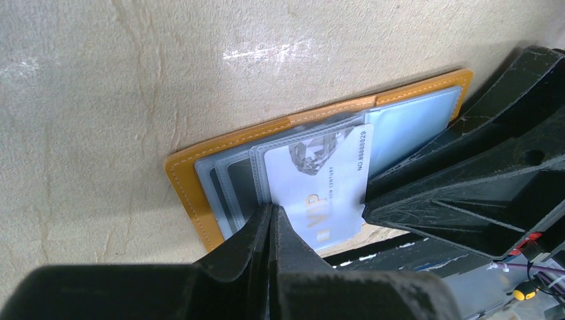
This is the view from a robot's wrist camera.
In this image, is the card holder near (179, 163) less than 10 cm from the tips of the fingers?

Yes

How far should the hand move laterally to line up with the pale VIP credit card? Reply in plain English.

About 2 cm to the right, I think.

